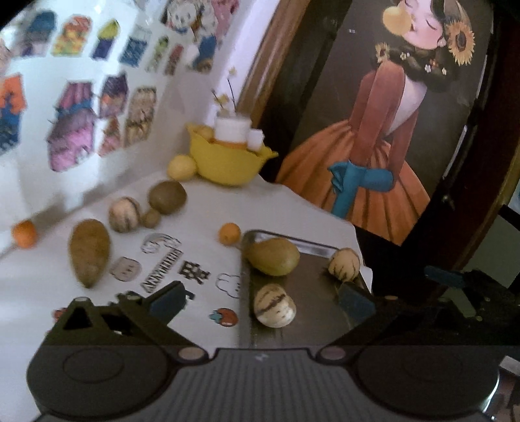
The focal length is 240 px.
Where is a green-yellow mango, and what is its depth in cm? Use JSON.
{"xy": [273, 256], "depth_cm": 31.9}
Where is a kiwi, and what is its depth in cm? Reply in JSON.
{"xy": [167, 196], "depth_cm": 35.6}
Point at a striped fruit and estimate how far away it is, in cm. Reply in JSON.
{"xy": [124, 214], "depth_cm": 28.1}
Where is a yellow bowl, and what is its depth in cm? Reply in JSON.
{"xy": [227, 162], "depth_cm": 49.1}
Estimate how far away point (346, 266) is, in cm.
35.8
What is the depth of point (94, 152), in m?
0.267
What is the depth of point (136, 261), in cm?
26.8
